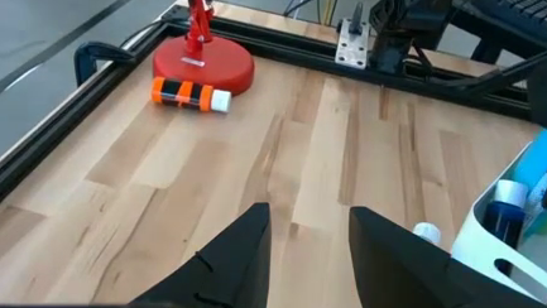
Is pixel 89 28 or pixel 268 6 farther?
pixel 268 6

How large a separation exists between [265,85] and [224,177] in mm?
205

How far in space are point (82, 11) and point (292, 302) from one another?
2577 mm

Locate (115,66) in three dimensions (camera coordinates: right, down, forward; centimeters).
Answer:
(-21.6, -12.0, 55.6)

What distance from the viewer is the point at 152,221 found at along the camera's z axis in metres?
0.396

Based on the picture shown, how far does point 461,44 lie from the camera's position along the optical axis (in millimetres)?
995

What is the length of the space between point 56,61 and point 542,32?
2053mm

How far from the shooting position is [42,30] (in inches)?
87.31

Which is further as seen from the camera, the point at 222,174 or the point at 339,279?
the point at 222,174

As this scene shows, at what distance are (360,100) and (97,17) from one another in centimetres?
228.2

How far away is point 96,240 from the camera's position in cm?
37.1

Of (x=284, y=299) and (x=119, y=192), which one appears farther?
(x=119, y=192)

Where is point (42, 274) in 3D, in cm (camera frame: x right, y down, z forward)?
(-19.2, 10.0, 33.8)

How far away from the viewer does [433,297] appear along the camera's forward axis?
0.062 meters

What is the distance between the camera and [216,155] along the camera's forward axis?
480 mm

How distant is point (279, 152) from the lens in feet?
1.641

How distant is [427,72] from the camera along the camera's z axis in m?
0.670
